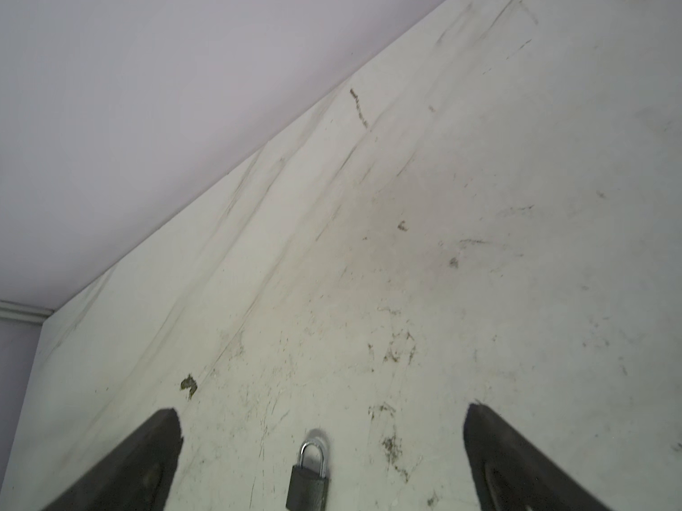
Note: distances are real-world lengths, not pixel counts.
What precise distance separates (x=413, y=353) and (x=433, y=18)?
344mm

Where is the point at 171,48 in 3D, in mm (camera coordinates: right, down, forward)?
(-195, -223, 327)

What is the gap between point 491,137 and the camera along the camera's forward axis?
0.269 m

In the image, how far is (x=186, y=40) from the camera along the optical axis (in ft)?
1.067

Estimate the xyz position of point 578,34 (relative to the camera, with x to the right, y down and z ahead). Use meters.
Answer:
(0.195, -0.172, 0.261)

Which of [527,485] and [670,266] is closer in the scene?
[527,485]

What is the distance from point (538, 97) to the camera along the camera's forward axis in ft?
0.854

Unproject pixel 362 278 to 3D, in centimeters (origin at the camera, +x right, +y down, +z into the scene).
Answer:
(1.9, 2.0, 28.7)

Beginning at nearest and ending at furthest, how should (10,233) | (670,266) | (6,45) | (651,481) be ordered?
(651,481), (670,266), (6,45), (10,233)

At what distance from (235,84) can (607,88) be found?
0.375 metres

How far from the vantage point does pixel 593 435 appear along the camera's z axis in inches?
7.24

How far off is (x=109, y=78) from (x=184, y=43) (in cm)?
10.0

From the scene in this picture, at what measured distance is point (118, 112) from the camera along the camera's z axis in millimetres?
366

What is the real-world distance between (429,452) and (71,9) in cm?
49.0

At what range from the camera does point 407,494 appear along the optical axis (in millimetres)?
216

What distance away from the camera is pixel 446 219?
26.5cm

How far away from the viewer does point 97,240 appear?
542 millimetres

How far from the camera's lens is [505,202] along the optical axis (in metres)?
0.247

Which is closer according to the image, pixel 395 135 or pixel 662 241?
pixel 662 241

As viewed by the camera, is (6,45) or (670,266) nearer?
(670,266)

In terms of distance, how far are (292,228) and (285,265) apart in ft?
0.141

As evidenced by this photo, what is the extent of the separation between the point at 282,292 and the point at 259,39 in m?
0.280

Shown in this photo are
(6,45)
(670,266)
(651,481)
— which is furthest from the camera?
(6,45)
